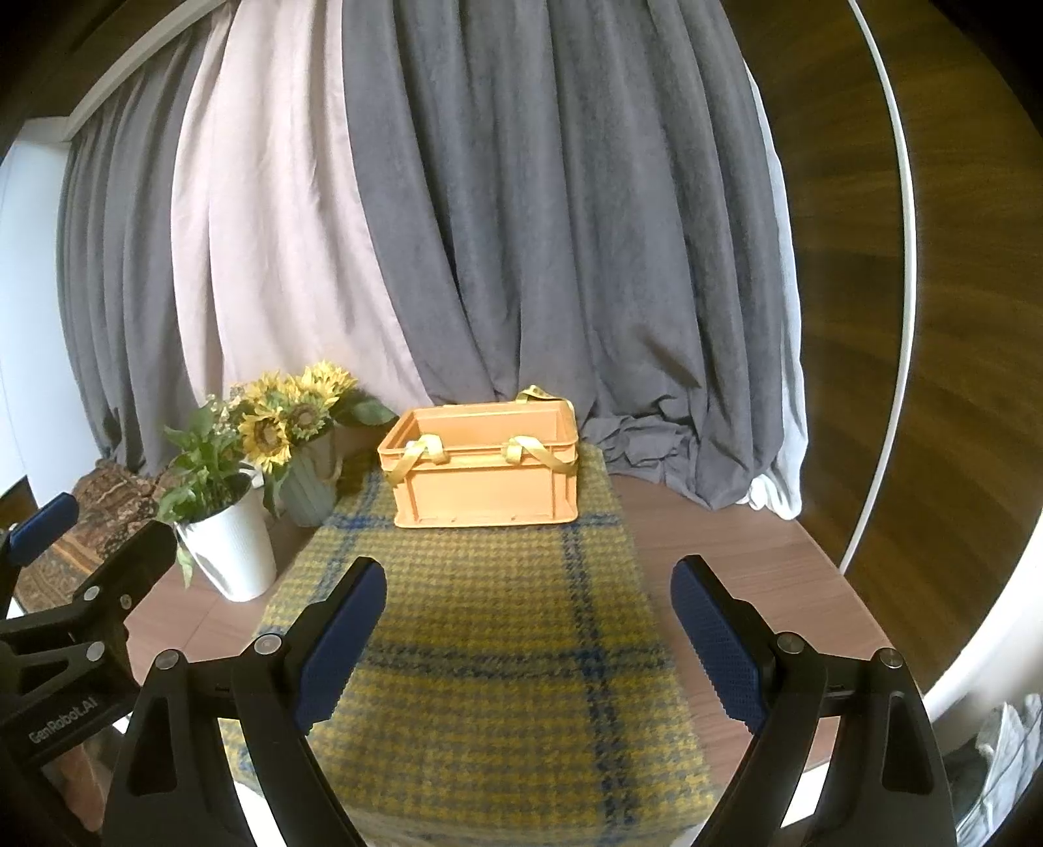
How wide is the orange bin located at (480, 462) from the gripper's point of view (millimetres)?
roughly 288 mm
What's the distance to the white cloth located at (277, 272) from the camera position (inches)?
roughly 23.3 in
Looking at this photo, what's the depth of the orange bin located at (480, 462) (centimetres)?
roughly 57.5 cm
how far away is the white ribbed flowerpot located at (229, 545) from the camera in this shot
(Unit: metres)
roughly 0.420 m
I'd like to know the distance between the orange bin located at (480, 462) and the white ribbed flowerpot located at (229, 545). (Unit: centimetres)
roughly 38.3 cm
